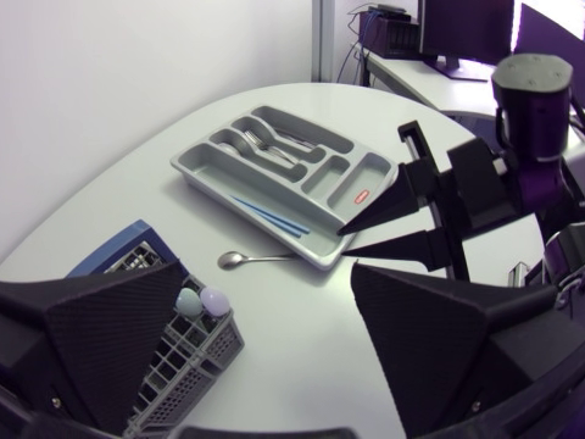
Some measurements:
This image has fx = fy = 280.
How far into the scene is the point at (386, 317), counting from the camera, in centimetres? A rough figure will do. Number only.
8

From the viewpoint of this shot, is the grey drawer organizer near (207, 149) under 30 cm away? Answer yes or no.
no

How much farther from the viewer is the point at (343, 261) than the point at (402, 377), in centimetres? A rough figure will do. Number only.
35

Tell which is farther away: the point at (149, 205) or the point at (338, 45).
point at (338, 45)

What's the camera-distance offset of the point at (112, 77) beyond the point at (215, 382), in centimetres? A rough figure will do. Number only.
18

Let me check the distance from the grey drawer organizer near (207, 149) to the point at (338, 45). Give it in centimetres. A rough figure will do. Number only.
112

